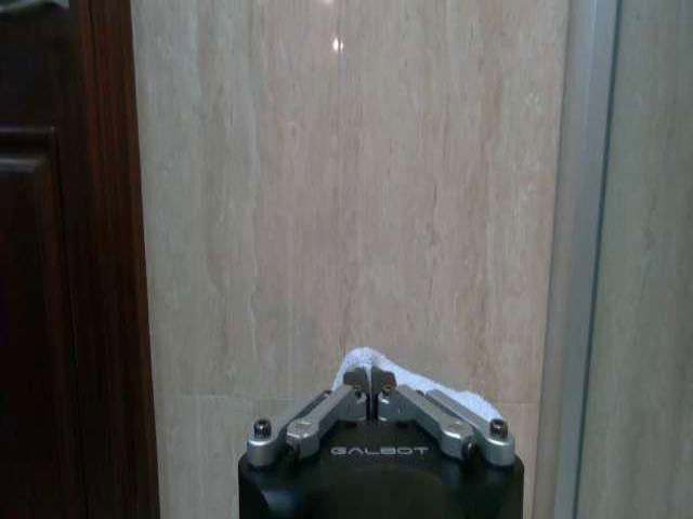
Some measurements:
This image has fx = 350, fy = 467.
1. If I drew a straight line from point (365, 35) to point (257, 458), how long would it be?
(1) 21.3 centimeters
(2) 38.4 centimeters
(2)
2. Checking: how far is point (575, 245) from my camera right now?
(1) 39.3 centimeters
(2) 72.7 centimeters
(1)
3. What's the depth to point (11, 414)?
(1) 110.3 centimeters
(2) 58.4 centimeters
(2)
